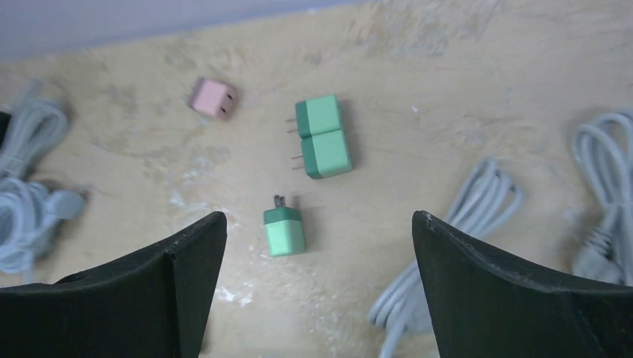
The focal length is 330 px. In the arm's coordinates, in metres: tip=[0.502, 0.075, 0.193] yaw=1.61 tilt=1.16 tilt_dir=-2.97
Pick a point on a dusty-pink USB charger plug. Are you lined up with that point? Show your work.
Dusty-pink USB charger plug: at (214, 96)
Spot straight below the gripper: (372, 242)
Offset right in the image ≈ -0.174 m
Offset up in the image ≈ 0.170 m
Image right, in the arm's axes = (cos(yaw), sin(yaw)) = (cos(1.61), sin(1.61)) = (-0.039, 0.999)
Image up, in the arm's axes = (-sin(yaw), cos(yaw)) = (-0.999, -0.039)
Move = offset right · image right + offset up · image up = -0.174 · (-0.039, 0.999) + 0.170 · (-0.999, -0.039) = (-0.163, -0.180) m
Goal = tip + move = (0.502, 0.075) + (-0.163, -0.180) = (0.339, -0.105) m
Distance to move = √((-0.163)² + (-0.180)²) = 0.243 m
Lined up (within 0.02 m)? 0.243 ≥ 0.02, so no
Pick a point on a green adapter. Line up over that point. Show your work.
Green adapter: at (282, 218)
Spot straight below the gripper: (372, 242)
Offset right in the image ≈ -0.079 m
Offset up in the image ≈ 0.021 m
Image right, in the arm's axes = (cos(yaw), sin(yaw)) = (cos(1.61), sin(1.61)) = (-0.039, 0.999)
Image up, in the arm's axes = (-sin(yaw), cos(yaw)) = (-0.999, -0.039)
Move = offset right · image right + offset up · image up = -0.079 · (-0.039, 0.999) + 0.021 · (-0.999, -0.039) = (-0.018, -0.080) m
Goal = tip + move = (0.502, 0.075) + (-0.018, -0.080) = (0.484, -0.005) m
Distance to move = √((-0.018)² + (-0.080)²) = 0.082 m
Lined up already (within 0.02 m)? 0.082 ≥ 0.02, so no
